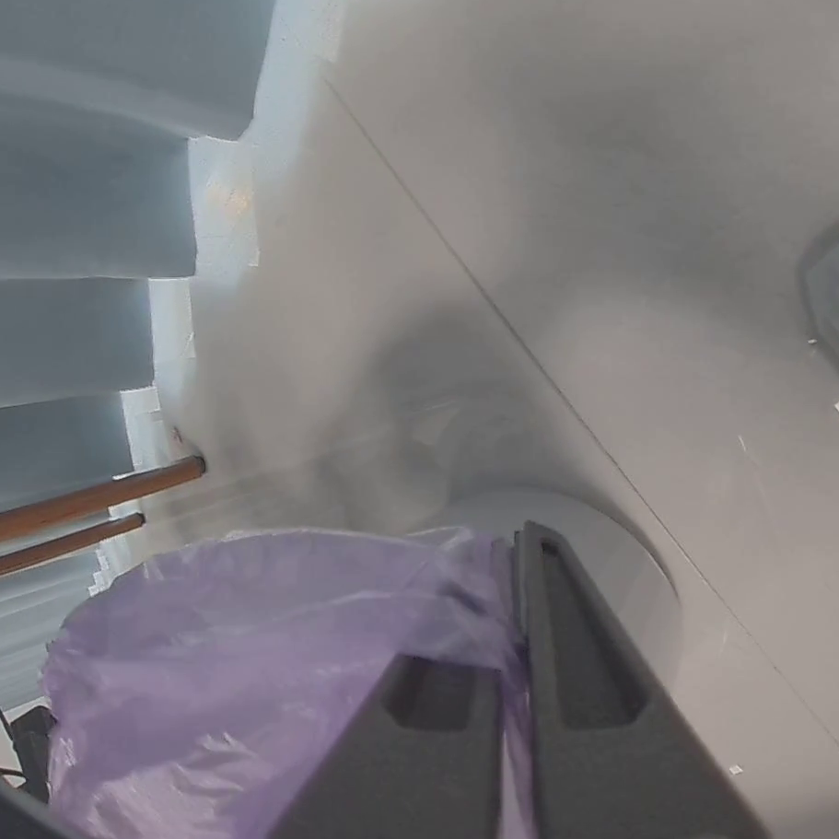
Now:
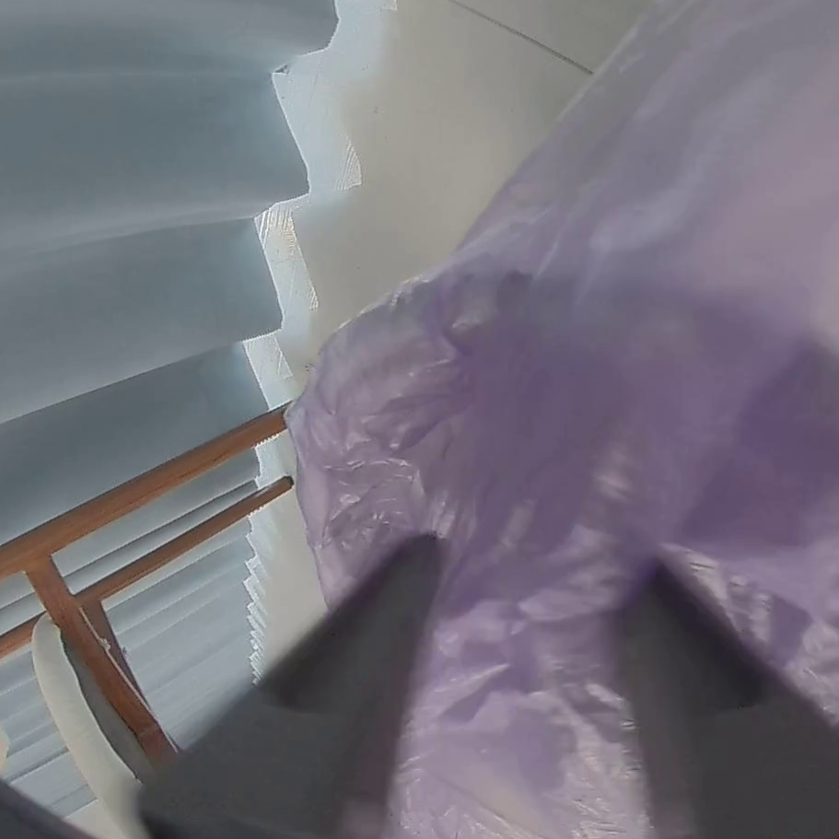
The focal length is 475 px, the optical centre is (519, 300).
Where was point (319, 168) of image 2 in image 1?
[212, 251]
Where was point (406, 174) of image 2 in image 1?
[289, 298]
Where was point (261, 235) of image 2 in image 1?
[150, 293]
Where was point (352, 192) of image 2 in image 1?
[243, 277]
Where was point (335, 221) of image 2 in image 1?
[218, 306]
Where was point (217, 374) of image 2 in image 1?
[87, 407]
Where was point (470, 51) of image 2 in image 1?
[371, 202]
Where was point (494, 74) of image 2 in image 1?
[387, 238]
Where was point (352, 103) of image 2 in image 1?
[257, 199]
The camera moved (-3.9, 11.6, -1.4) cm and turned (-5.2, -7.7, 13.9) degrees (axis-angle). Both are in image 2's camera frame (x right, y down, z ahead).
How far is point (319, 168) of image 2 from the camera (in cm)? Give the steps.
Match in image 1: (212, 251)
Lens distortion: too large to triangulate
Estimated depth ≈ 47.3 cm
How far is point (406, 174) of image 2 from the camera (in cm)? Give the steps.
Match in image 1: (289, 298)
Lens distortion: too large to triangulate
Estimated depth ≈ 40.9 cm
